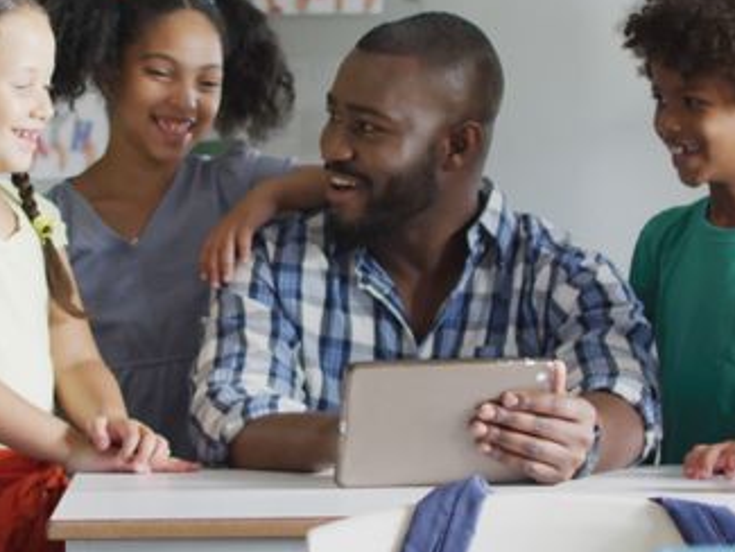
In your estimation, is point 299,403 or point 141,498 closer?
point 141,498

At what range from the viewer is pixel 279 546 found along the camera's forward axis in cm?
215

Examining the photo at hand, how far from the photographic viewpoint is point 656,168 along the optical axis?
5.16 meters

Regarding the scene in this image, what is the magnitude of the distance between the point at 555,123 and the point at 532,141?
0.07 m

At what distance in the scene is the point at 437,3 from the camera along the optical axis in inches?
203

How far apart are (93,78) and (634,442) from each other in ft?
3.03

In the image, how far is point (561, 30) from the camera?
16.9ft

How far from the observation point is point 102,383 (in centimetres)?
262

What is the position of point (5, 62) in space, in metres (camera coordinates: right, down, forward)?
(-0.42, -0.25, 2.46)

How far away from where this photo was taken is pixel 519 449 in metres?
2.32

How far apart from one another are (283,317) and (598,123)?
8.51ft

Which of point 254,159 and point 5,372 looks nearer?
point 5,372

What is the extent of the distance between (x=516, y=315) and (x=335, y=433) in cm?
32

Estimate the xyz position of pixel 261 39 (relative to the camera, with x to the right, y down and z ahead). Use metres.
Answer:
(-0.17, -0.37, 3.32)

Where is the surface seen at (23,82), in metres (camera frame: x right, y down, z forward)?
(-0.40, -0.22, 2.47)

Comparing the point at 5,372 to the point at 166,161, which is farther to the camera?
the point at 166,161

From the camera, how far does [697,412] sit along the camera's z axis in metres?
2.78

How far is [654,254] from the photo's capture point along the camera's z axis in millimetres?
2946

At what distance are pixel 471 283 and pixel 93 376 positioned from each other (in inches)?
19.1

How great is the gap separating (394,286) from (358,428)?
0.41 meters

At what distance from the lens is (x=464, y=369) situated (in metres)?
2.30
